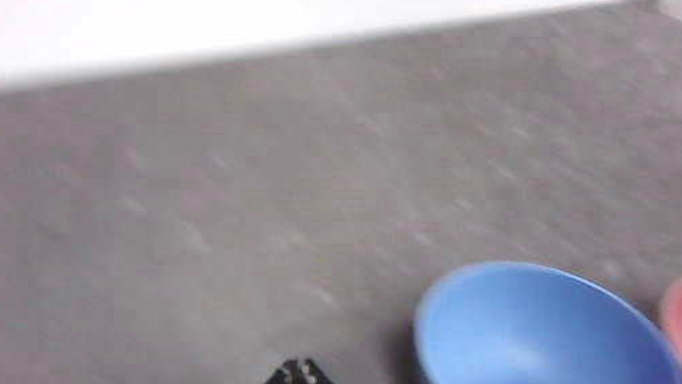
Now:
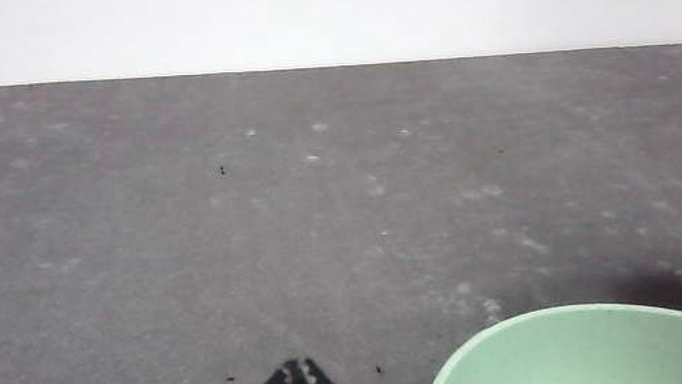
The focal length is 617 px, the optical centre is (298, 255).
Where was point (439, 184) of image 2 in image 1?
[247, 227]
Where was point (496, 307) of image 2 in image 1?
hidden
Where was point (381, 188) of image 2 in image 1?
[197, 237]
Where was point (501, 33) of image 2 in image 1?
[301, 24]
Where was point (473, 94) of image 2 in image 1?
[277, 103]
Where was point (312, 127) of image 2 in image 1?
[127, 158]
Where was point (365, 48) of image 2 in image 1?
[173, 46]
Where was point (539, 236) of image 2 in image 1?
[328, 281]
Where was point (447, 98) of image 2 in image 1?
[253, 110]
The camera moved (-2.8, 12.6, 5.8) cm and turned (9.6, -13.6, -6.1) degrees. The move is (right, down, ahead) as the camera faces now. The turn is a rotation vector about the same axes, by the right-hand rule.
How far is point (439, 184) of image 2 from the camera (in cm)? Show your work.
Match in image 1: (247, 227)
Lens distortion: small
Without the rotation = (247, 227) rotated by (-9.6, 13.6, 6.1) degrees = (392, 334)
Parallax in y = 334 − 184 = 150 px
Pixels from centre = 334 − 255 = 79 px
Depth = (focal length × move down − pixels from centre × move ahead) / parallax = (617 × 12.6 − 79 × 5.8) / 150 = (7774.2 − 458.2) / 150 = 7316 / 150 = 48.8 cm
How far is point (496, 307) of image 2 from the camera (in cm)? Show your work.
Match in image 1: hidden, so can't triangulate
Estimated depth ≈ 35.2 cm
